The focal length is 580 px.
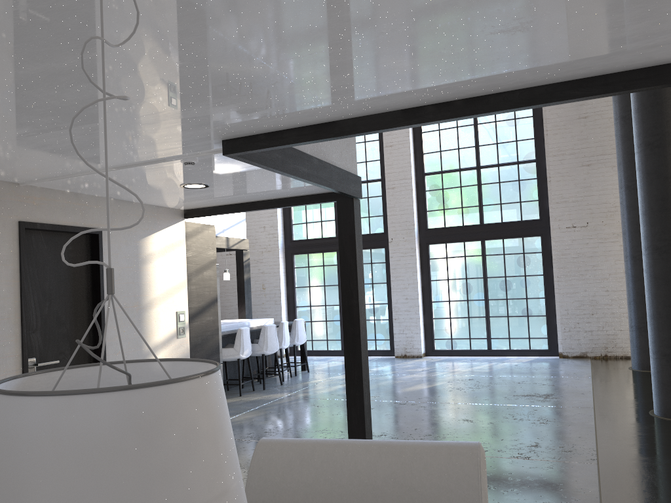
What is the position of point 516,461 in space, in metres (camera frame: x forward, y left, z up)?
(4.60, -1.43, -1.59)

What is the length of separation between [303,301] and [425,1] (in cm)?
1105

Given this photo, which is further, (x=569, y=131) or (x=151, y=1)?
(x=569, y=131)

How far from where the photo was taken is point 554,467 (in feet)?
14.5

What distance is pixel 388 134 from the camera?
38.0ft

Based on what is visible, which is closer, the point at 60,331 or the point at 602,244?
the point at 60,331

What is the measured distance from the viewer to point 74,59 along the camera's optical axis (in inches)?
79.2

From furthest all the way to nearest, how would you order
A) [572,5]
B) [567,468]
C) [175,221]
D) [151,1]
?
[175,221] > [567,468] > [572,5] > [151,1]

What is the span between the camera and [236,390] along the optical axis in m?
8.60

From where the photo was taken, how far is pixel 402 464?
2.36 metres

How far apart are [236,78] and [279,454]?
158 centimetres

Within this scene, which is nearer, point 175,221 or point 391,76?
point 391,76

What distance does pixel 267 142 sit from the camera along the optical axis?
121 inches

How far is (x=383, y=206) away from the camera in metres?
11.9

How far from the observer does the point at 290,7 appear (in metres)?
1.72

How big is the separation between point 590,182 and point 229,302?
7724 millimetres

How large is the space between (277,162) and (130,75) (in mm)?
1524

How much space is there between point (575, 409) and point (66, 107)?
5777mm

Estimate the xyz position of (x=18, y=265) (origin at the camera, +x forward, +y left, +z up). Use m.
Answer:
(4.01, 2.19, -0.04)

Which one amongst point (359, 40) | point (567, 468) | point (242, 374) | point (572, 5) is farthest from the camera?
point (242, 374)

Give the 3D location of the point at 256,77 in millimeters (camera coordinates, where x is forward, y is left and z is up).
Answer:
(2272, 309, 715)

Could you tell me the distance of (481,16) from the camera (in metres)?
1.84

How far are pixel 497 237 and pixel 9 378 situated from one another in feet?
35.1
